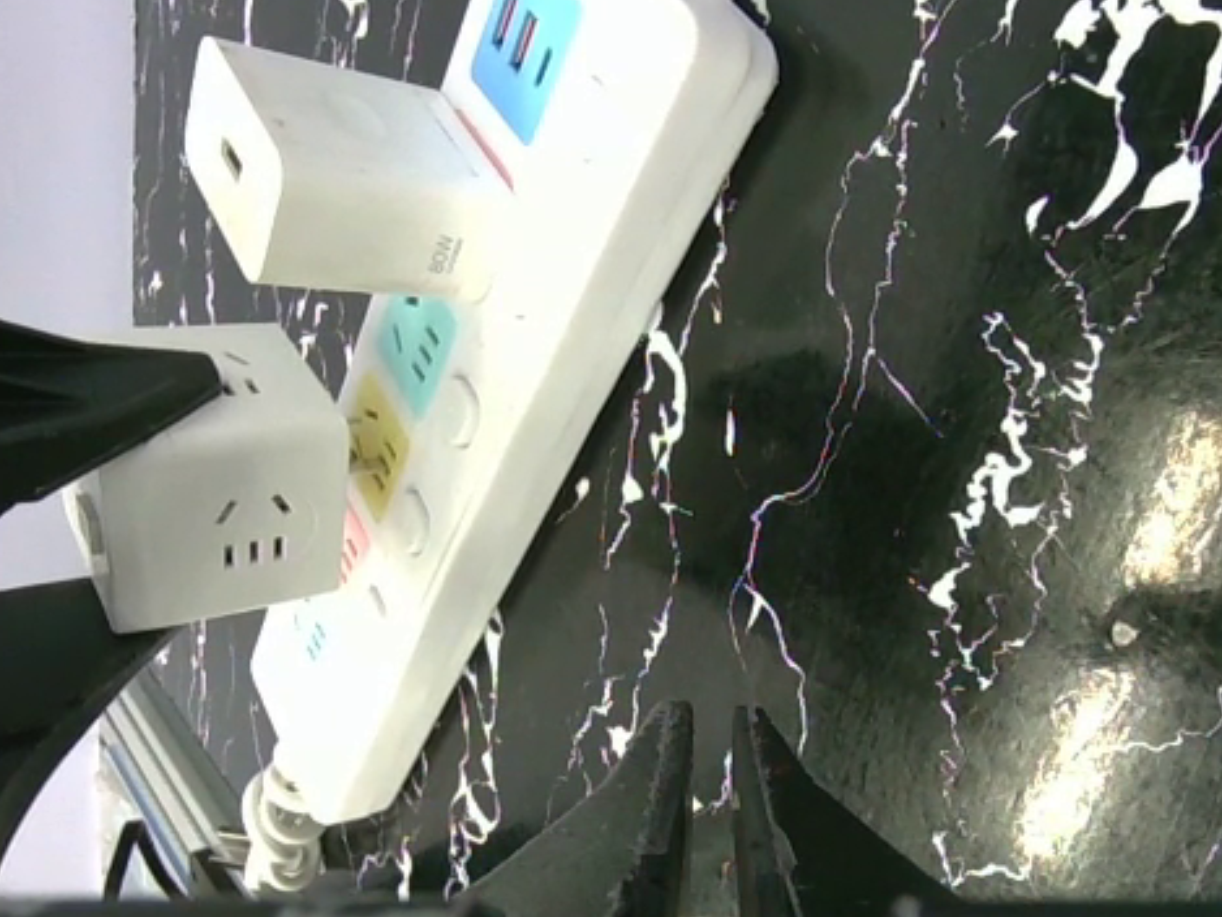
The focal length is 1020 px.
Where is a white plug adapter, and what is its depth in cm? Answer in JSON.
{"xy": [342, 178], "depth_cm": 21.0}
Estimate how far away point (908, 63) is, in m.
0.19
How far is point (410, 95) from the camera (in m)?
0.24
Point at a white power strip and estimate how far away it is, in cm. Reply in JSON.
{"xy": [611, 82], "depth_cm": 21.1}
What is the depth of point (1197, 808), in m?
0.17
